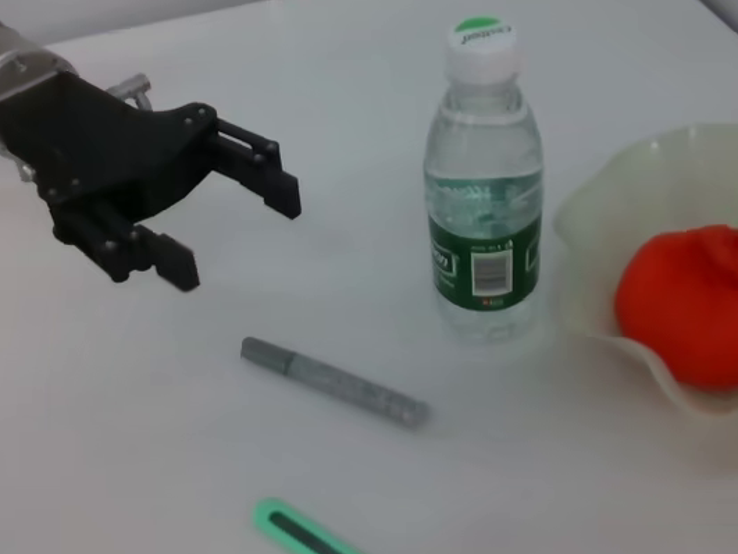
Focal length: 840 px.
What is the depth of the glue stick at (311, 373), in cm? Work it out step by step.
Actual size ≈ 11.5 cm
Opposite edges: (242, 346), (428, 420)
Size in the image = √((428 − 242)² + (420 − 346)²) = 200 px
Distance = focal length × actual size / size in the image = 840 × 11.5 / 200 = 48.3 cm
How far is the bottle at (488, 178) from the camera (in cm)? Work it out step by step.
Actual size ≈ 5.8 cm
Opposite edges: (424, 178), (542, 178)
Size in the image = 542 − 424 = 118 px
Distance = focal length × actual size / size in the image = 840 × 5.8 / 118 = 41.3 cm
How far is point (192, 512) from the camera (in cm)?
41.4
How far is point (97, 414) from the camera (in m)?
0.46
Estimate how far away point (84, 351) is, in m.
0.50
